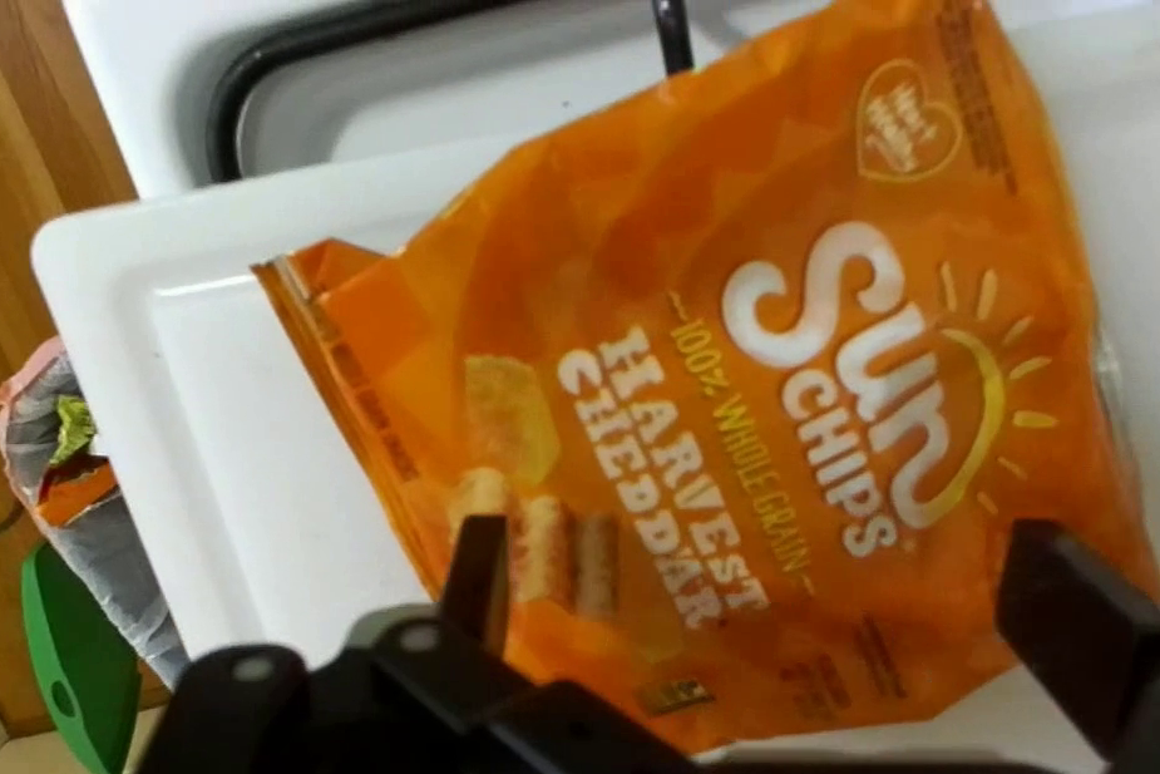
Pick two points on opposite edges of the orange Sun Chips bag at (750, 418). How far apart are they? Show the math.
Real span ≈ 14.6 cm
Opposite edges: (421, 571), (1085, 264)
Span in pixels = √((1085 − 421)² + (571 − 264)²) = 732 px
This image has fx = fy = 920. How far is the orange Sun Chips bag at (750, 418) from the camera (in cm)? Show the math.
Depth = focal length × real span / span in pixels = 920 × 14.6 / 732 = 18.3 cm
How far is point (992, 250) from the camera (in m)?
0.17
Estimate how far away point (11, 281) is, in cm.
120.0
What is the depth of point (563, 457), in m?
0.18
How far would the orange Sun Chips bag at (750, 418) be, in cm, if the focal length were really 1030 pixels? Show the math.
Depth = focal length × real span / span in pixels = 1030 × 14.6 / 732 = 20.5 cm
